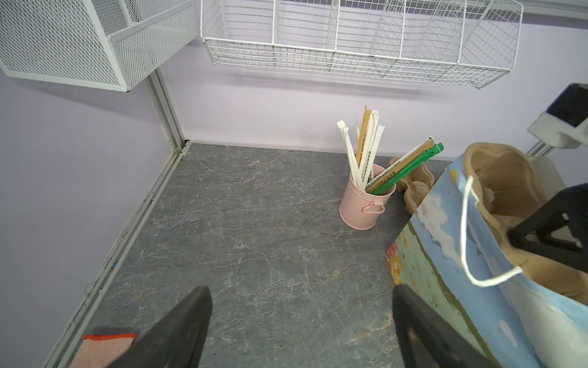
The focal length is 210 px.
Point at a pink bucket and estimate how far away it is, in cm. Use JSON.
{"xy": [362, 206], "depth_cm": 43.1}
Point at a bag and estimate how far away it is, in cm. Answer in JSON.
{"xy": [523, 325], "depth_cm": 18.8}
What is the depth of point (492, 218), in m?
0.222
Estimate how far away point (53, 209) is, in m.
0.340
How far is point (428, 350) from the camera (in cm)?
7.1
